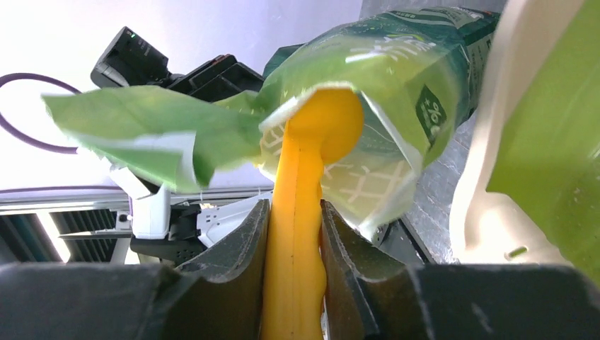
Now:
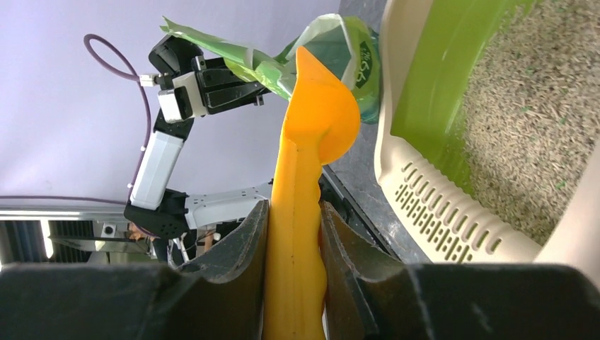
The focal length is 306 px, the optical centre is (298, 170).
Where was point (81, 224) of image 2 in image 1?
[94, 214]
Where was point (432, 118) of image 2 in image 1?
[556, 148]
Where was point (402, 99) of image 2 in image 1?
[509, 124]
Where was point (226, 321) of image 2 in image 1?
on the gripper
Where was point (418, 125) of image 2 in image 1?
[528, 158]
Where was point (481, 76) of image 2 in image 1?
out of view
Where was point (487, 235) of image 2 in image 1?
out of view
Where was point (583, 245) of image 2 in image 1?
out of view
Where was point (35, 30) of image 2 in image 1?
out of view
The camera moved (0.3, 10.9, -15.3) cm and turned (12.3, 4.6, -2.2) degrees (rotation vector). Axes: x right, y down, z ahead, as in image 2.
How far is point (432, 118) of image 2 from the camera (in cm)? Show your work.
Match in image 1: (556, 148)
Lens distortion: small
With the camera's turn undone = (556, 148) rotated by (-12.3, -4.6, 2.2) degrees = (518, 222)
Disparity in y = 222 − 118 = 104 px
Pixels from centre = 222 − 170 = 52 px
Depth = (focal length × move down − pixels from centre × move ahead) / disparity = (306 × 10.9 − 52 × (-15.3)) / 104 = (3335.4 − (-795.6)) / 104 = 4131 / 104 = 39.7 cm
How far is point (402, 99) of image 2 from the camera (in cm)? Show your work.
Match in image 1: (509, 124)
Lens distortion: small
With the camera's turn undone = (509, 124) rotated by (-12.3, -4.6, 2.2) degrees = (474, 198)
Disparity in y = 198 − 99 = 99 px
Pixels from centre = 198 − 170 = 28 px
Depth = (focal length × move down − pixels from centre × move ahead) / disparity = (306 × 10.9 − 28 × (-15.3)) / 99 = (3335.4 − (-428.4)) / 99 = 3763.8 / 99 = 38.0 cm
